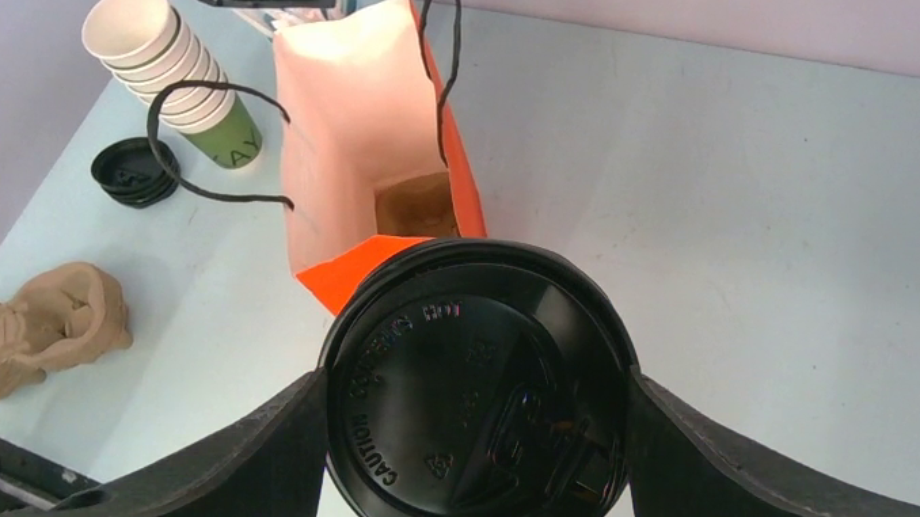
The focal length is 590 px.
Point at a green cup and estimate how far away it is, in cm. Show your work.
Location: (225, 135)
Edge pixels: (200, 149), (252, 118)
Apparent size = √((252 - 200)² + (149 - 118)²) = 61 px
Real size ≈ 6.8 cm
Depth = focal length · real size / apparent size = 590 · 6.8 / 61 = 65.8 cm
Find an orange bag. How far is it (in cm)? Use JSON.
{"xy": [376, 193], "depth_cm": 63.1}
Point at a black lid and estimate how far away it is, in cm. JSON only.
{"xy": [481, 354], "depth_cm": 14.7}
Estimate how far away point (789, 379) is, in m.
0.550
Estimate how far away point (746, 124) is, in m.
0.654
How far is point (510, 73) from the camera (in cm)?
72.7
